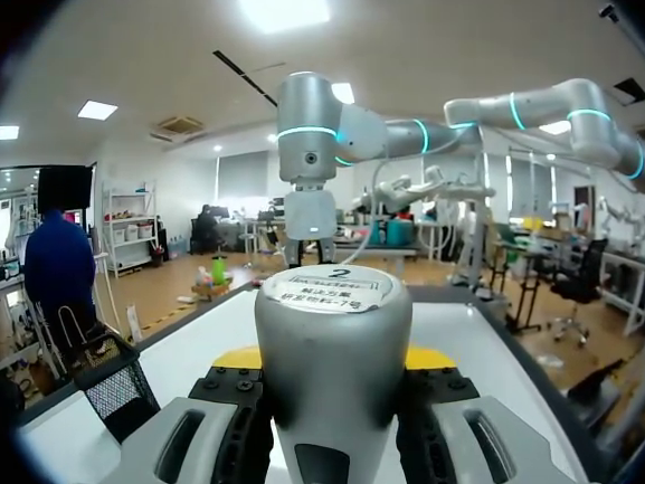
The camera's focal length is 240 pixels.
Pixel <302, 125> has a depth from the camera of 33.0 cm.
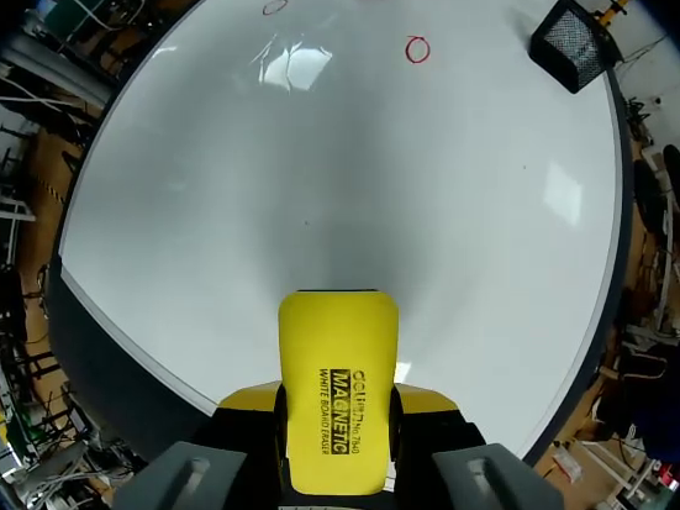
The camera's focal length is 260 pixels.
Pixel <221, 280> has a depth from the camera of 17.1 cm.
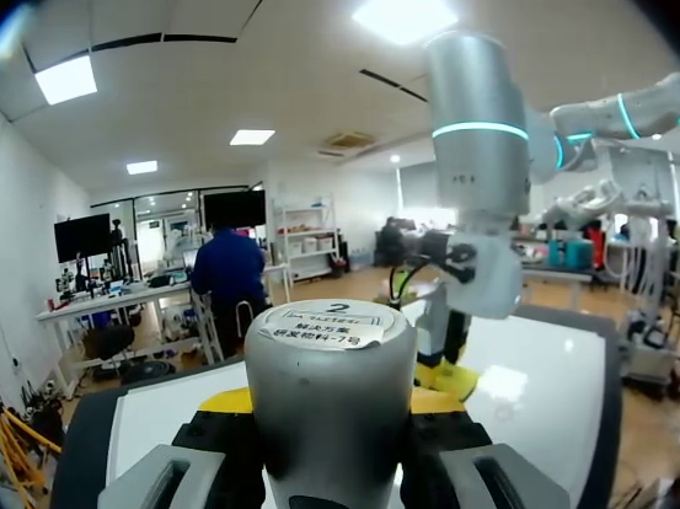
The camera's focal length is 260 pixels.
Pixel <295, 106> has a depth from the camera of 289.8 cm.
